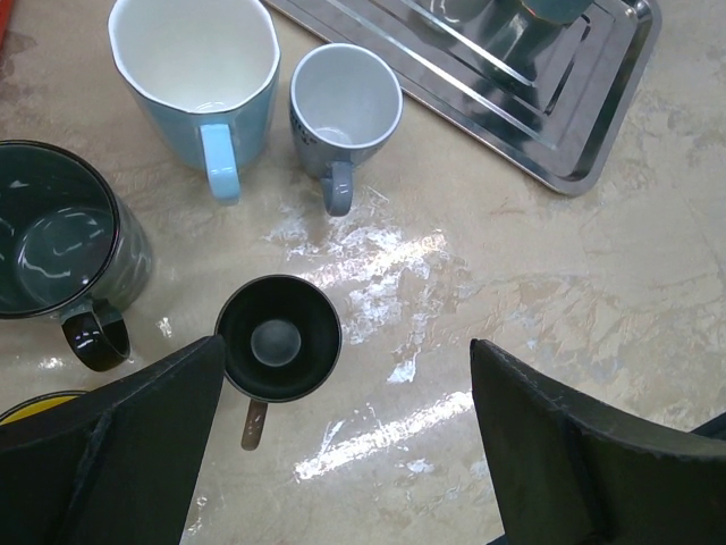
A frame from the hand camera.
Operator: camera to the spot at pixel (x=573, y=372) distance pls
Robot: The spot at pixel (x=573, y=372) sits 14.4 inches from the camera.
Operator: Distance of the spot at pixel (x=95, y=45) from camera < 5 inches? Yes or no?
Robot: No
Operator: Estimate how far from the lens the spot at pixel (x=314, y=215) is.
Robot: The scene depth at the spot at pixel (x=314, y=215) is 13.3 inches.
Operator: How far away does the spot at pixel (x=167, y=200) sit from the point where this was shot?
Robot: Relative to the camera, the spot at pixel (x=167, y=200) sits at a depth of 12.4 inches.
